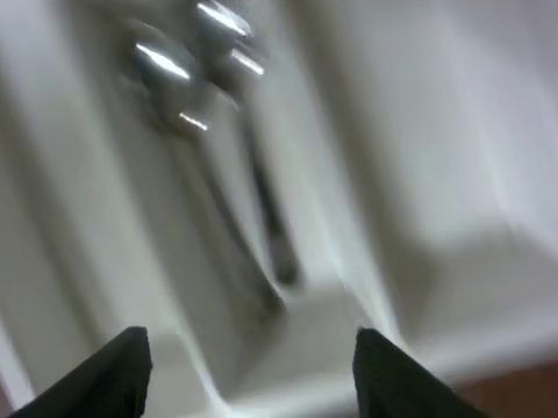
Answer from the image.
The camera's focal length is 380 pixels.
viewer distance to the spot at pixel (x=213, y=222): 24 cm
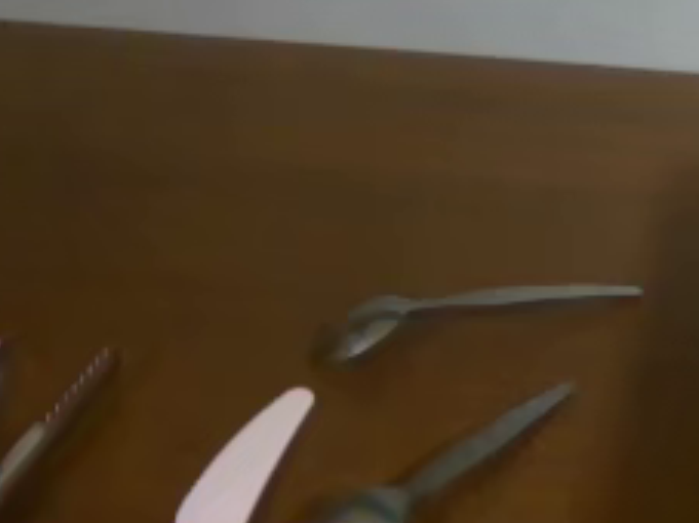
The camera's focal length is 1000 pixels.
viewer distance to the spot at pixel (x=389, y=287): 43 cm
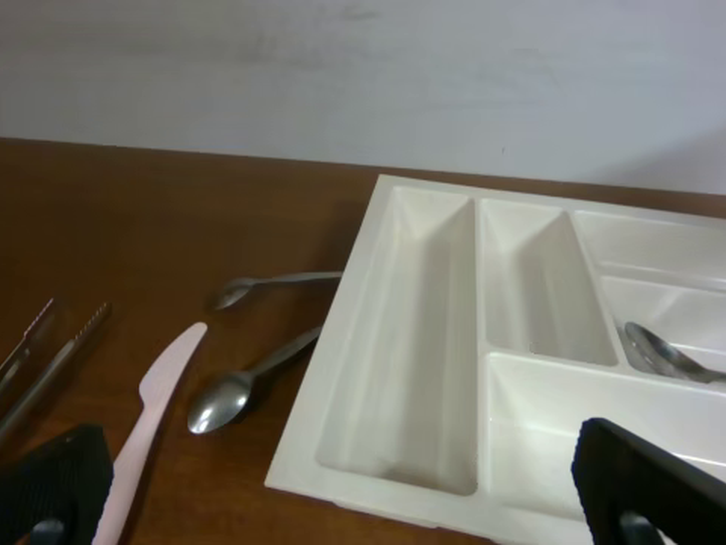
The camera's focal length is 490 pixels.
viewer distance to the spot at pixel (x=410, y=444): 28 cm
